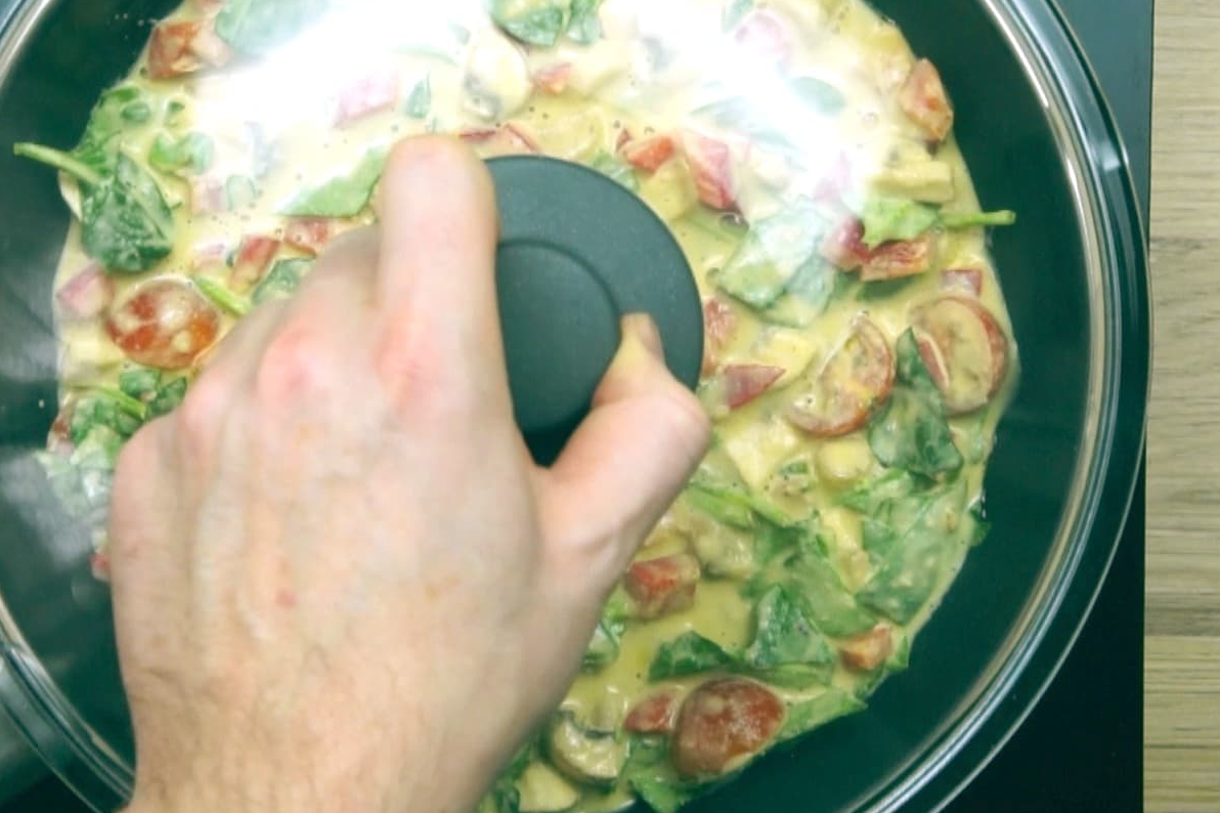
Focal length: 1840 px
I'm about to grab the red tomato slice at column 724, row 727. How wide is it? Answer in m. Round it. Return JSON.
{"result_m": 0.02}

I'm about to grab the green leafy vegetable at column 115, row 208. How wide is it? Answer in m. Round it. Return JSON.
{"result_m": 0.02}

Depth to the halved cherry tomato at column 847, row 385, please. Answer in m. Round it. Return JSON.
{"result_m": 0.43}

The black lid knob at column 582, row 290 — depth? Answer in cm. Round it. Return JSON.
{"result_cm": 38}

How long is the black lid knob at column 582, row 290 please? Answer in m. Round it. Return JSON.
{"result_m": 0.06}

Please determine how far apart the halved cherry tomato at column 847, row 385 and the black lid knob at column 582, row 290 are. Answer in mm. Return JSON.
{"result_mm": 82}

